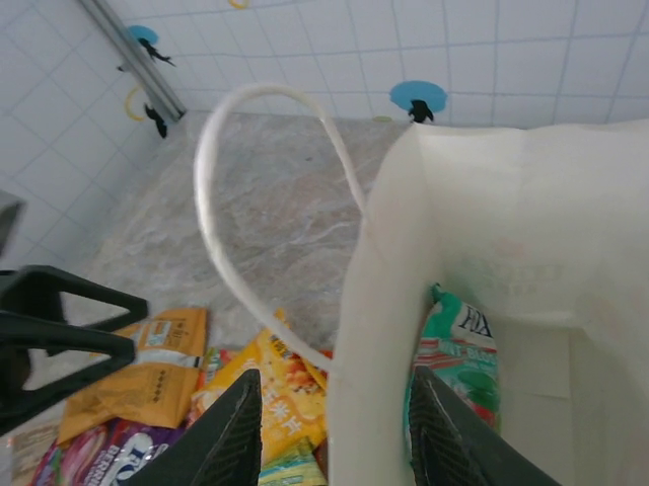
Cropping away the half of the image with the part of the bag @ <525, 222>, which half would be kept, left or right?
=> Left
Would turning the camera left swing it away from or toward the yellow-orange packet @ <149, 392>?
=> Toward
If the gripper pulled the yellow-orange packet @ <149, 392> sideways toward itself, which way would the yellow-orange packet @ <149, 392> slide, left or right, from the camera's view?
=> Right
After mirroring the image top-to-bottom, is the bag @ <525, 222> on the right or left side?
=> Right
